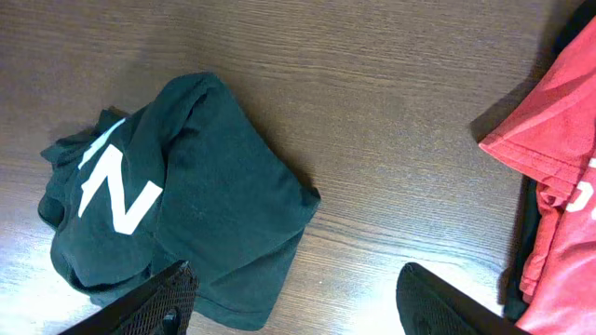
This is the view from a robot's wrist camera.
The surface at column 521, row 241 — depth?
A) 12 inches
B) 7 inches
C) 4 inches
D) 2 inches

A

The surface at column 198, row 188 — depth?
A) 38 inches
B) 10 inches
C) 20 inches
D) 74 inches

B

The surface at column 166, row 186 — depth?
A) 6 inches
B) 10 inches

B

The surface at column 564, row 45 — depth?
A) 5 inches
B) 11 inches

B

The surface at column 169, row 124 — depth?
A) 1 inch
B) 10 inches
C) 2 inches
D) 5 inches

B

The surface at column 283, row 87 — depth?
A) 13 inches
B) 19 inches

A

